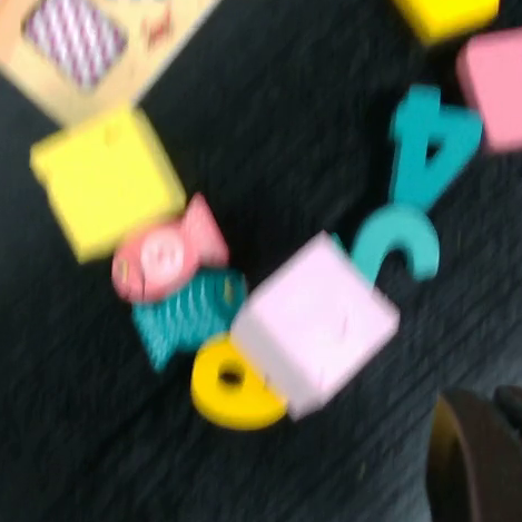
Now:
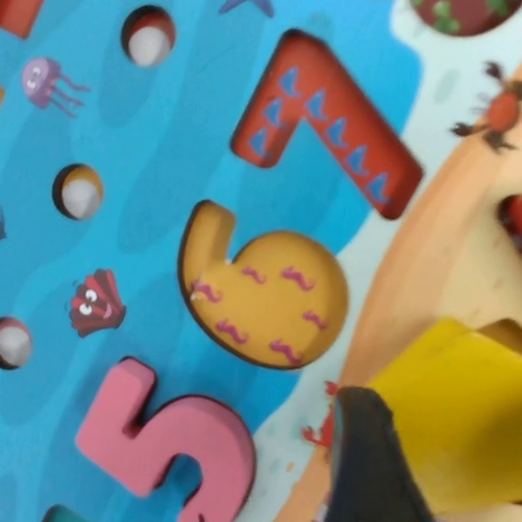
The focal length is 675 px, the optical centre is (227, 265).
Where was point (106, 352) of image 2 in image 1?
out of view
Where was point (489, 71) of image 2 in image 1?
out of view
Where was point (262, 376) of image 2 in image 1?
out of view
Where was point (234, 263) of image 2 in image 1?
out of view
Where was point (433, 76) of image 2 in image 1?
out of view
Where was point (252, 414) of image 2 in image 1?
out of view
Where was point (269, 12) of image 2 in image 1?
out of view
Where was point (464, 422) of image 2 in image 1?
out of view
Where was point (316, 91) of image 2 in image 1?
out of view
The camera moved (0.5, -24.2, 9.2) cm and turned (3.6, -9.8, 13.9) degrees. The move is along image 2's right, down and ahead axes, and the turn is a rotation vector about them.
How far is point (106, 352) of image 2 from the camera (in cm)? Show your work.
Match in image 1: out of view, so can't triangulate
Estimated depth ≈ 14.2 cm
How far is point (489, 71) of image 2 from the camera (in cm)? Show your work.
Match in image 1: out of view, so can't triangulate
Estimated depth ≈ 12.1 cm
